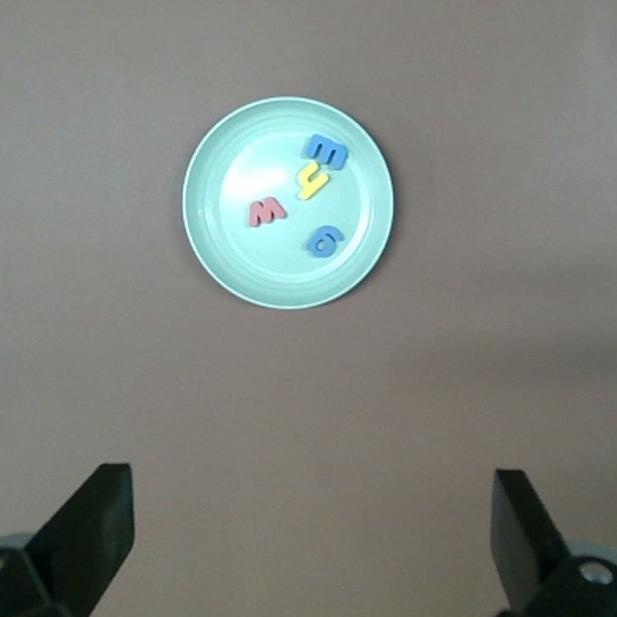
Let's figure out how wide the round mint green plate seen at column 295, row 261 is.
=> around 19.8 cm
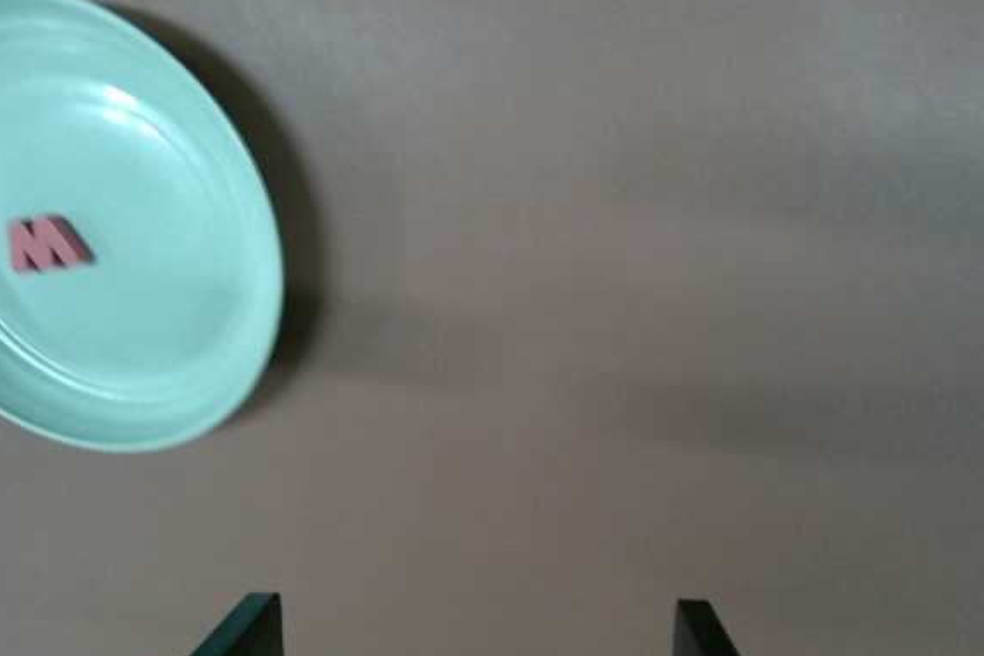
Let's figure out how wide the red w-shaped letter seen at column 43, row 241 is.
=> around 2.3 cm
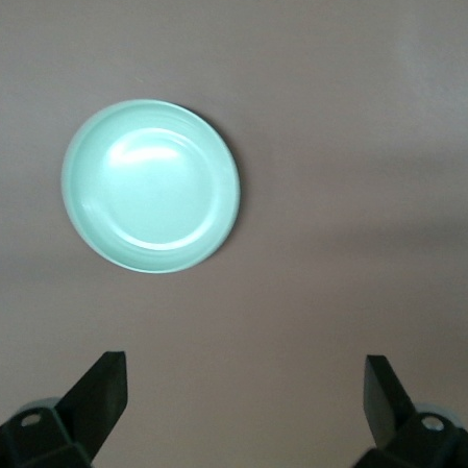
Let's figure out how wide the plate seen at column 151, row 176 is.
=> around 20.3 cm
